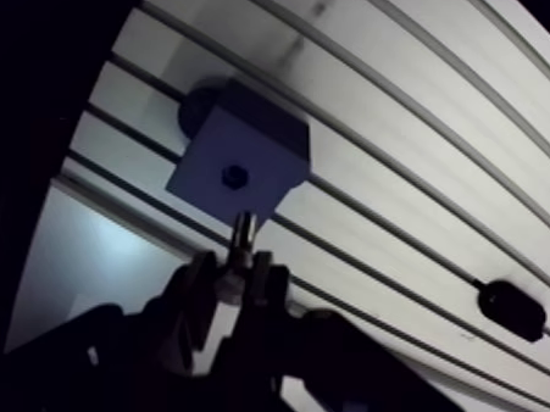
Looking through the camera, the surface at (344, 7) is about 32cm away.
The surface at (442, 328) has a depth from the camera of 48cm.
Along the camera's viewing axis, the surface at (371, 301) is 46cm out.
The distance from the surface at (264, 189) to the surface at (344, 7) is 15cm.
